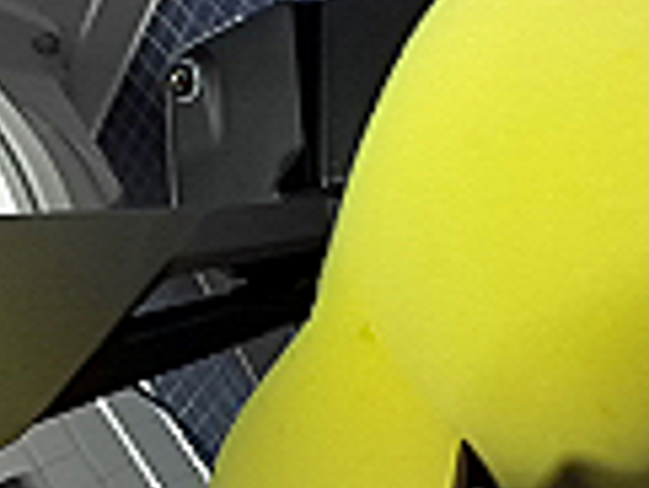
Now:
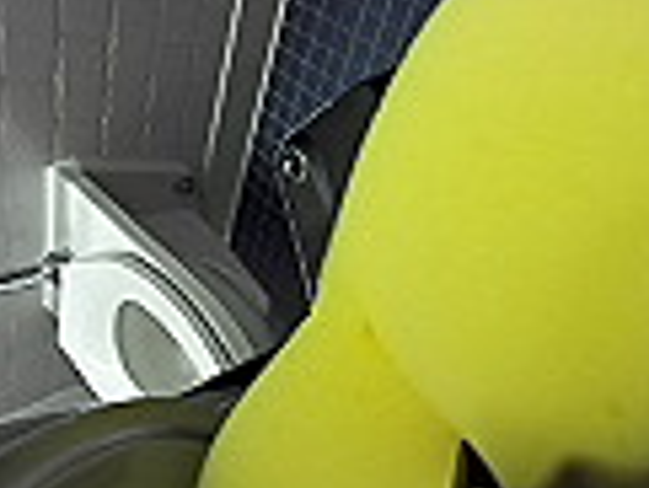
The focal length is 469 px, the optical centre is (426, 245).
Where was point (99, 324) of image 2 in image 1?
out of view
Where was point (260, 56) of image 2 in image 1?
out of view
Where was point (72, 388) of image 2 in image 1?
out of view
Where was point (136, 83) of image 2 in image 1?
out of view
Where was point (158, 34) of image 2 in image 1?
out of view
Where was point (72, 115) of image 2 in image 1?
out of view
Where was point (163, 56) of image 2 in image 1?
out of view
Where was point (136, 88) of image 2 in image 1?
out of view
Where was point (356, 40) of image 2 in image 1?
out of view
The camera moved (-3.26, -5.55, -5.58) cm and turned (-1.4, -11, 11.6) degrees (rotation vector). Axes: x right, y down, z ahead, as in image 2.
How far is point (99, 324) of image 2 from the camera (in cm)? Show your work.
Match in image 1: out of view, so can't triangulate
Depth ≈ 84.9 cm
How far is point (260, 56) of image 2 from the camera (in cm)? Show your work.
Match in image 1: out of view, so can't triangulate
Depth ≈ 107.6 cm
